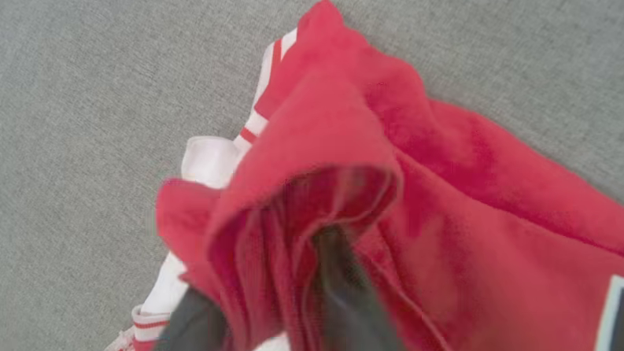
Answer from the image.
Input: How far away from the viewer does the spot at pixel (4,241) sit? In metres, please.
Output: about 0.199 m
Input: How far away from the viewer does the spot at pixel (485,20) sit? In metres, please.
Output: about 0.150 m
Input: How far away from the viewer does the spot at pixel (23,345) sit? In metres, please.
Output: about 0.195 m
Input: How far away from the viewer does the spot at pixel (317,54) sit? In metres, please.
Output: about 0.145 m
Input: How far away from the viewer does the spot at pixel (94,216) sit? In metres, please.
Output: about 0.178 m
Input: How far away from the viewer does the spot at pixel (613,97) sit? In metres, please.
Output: about 0.139 m
